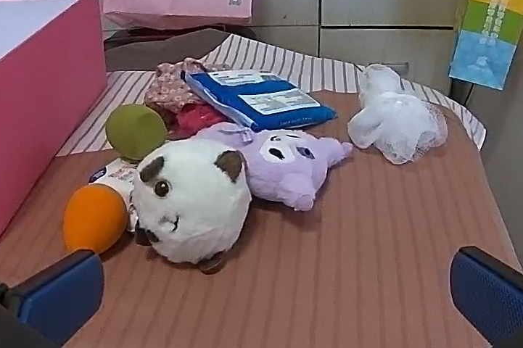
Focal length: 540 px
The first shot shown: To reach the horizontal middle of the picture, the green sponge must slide right.
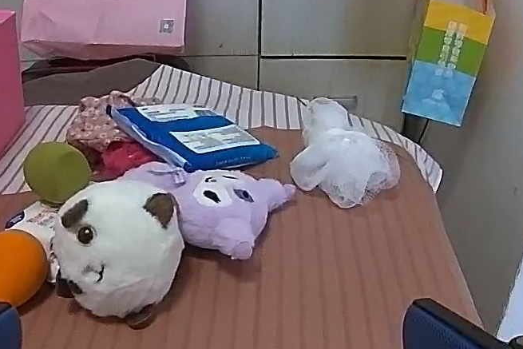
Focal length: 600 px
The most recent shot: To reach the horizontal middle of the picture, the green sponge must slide right.
